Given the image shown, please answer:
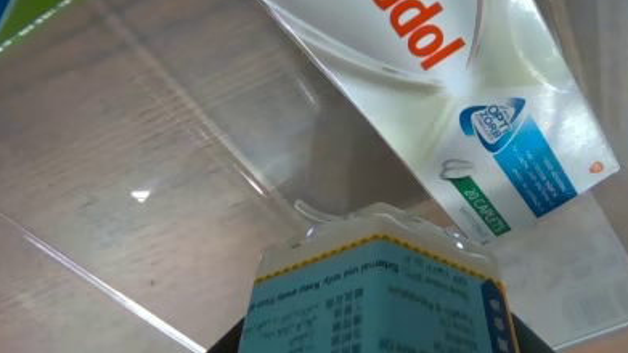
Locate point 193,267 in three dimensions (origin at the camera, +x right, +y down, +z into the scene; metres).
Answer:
(-0.048, 0.036, 0.220)

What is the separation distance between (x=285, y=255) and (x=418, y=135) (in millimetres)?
65

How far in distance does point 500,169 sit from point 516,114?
0.019 meters

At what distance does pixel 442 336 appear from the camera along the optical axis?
69 mm

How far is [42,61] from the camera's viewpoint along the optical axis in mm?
161

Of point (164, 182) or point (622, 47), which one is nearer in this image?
point (622, 47)

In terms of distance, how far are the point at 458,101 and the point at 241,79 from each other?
0.068m

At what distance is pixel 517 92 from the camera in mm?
128

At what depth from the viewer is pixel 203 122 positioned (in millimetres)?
173

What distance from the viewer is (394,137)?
138 millimetres

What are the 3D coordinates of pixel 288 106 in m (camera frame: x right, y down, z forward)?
(-0.008, -0.022, 0.168)

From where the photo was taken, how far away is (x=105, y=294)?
0.762ft

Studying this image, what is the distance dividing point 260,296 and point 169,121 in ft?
0.343

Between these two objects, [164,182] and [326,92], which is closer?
[326,92]

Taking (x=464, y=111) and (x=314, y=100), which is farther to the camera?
(x=314, y=100)

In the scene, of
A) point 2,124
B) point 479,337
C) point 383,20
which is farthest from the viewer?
point 2,124

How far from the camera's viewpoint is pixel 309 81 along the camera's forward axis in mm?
162

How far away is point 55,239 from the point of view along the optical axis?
0.211 metres

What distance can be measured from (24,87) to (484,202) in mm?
142

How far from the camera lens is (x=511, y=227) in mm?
161

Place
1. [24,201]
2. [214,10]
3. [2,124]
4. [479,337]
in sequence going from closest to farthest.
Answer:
[479,337]
[214,10]
[2,124]
[24,201]

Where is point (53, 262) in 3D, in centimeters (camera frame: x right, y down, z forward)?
(-10.0, 3.3, 21.9)
